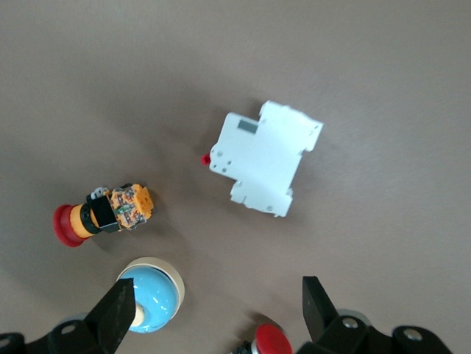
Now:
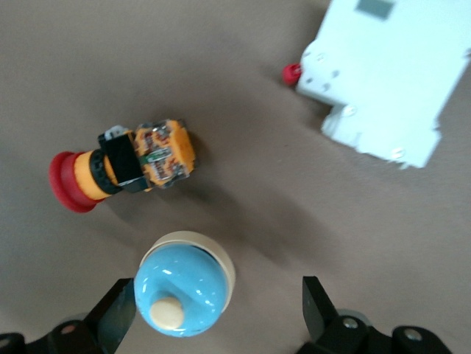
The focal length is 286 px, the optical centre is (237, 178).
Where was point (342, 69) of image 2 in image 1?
[233, 160]
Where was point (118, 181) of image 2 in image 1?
[99, 225]
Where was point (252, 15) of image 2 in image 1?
[186, 116]
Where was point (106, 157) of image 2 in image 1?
[91, 210]
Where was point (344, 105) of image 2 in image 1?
[236, 180]
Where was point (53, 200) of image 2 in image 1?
[51, 237]
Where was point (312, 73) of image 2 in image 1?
[216, 162]
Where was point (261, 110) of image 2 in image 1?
[196, 175]
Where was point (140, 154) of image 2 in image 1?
[114, 208]
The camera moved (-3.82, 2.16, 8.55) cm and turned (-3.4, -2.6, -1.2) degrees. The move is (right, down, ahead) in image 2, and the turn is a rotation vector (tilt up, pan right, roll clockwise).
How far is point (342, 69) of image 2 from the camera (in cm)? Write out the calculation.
In image 1: (233, 160)
Lens distortion: small
Corrected for the turn = (233, 160) rotated by (3.4, 2.6, 1.2) degrees = (247, 143)
Disparity in x = 247 - 342 = -95 px
Pixels from centre = 247 - 237 = 10 px
Depth = (focal length * move right - pixels from centre * move ahead) / disparity = (286 * (-3.82) - 10 * 8.55) / (-95) = (-1092.52 - 85.5) / (-95) = -1178.02 / (-95) = 12.4 cm
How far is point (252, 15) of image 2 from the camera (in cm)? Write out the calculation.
In image 1: (186, 116)
Lens distortion: small
Corrected for the turn = (186, 116) rotated by (3.4, 2.6, 1.2) degrees = (200, 98)
Disparity in y = 98 - 15 = 83 px
Pixels from centre = 98 - 178 = -80 px
Depth = (focal length * move down - pixels from centre * move ahead) / disparity = (286 * 2.16 - (-80) * 8.55) / 83 = (617.76 - (-684)) / 83 = 1301.76 / 83 = 15.7 cm
